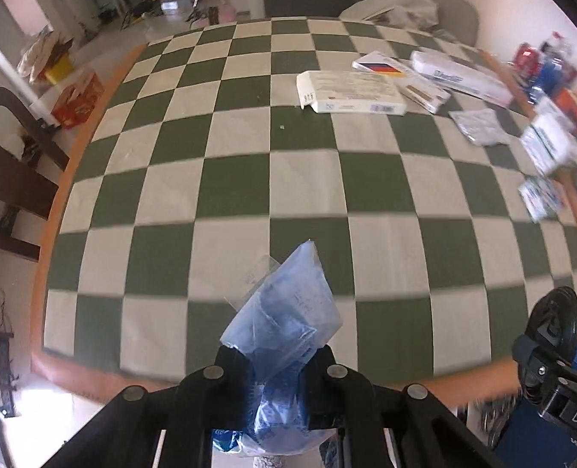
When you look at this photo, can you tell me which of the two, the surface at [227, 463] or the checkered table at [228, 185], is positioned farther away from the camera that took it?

the surface at [227, 463]

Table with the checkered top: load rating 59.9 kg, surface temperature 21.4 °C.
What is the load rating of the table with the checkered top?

The table's load rating is 59.9 kg.

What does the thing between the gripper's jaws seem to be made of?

It seems to be made of thin, crinkly plastic.

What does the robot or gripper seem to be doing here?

It seems to be picking up or moving a crinkly plastic packet, perhaps to tidy the table.

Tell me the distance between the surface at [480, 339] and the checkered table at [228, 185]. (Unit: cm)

roughly 30.0 cm

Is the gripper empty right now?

No, the gripper is holding a crinkly blue and clear item.

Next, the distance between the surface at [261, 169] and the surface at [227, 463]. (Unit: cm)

roughly 103.9 cm

